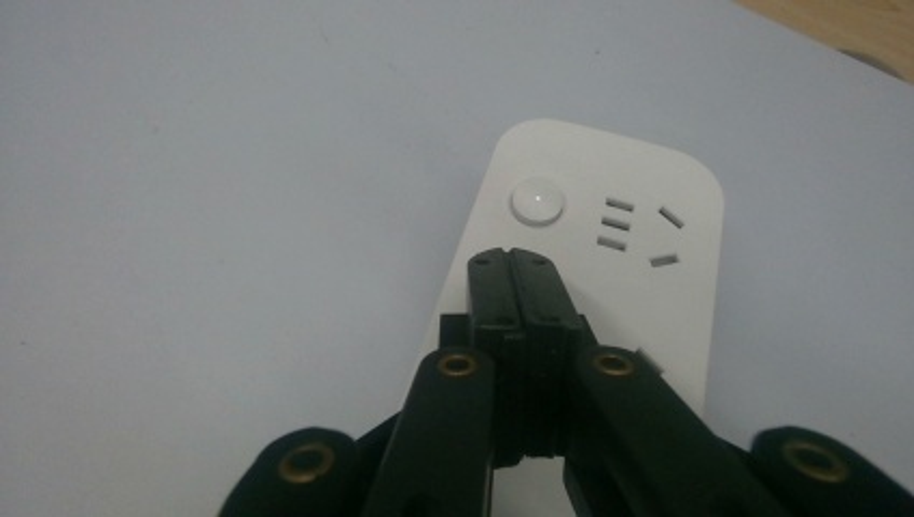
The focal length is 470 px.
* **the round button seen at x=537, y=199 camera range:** 13 centimeters.
